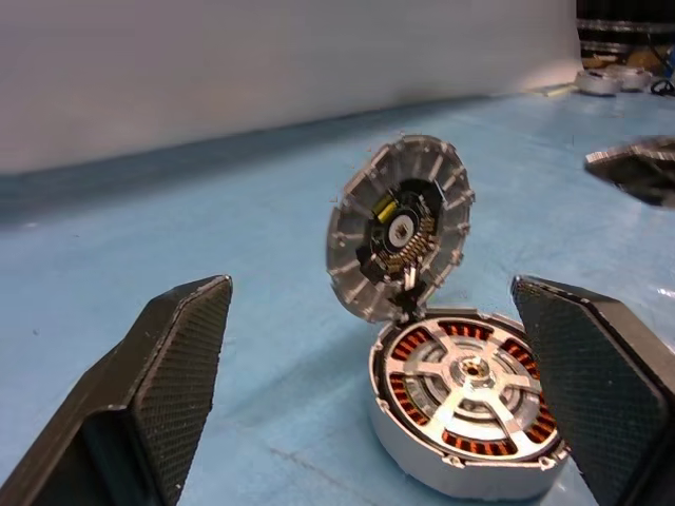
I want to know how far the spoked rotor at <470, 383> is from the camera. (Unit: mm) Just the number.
189
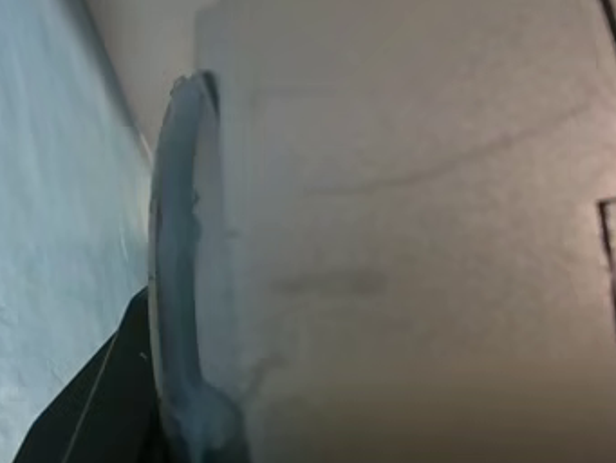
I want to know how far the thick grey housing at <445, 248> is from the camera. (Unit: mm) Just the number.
59
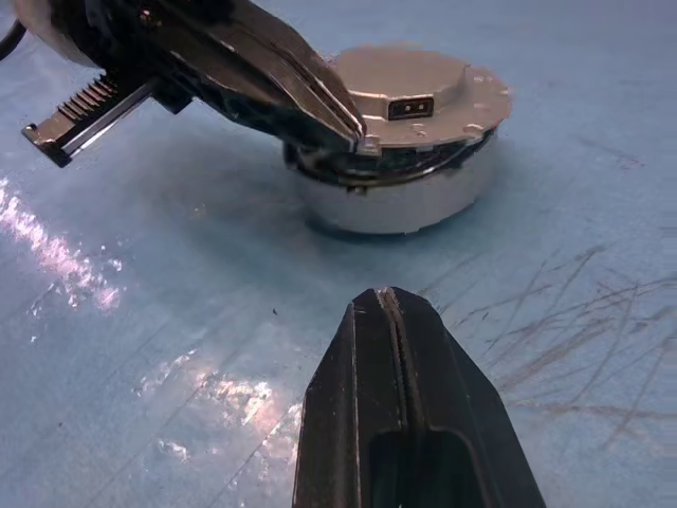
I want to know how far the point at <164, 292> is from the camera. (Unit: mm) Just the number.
187
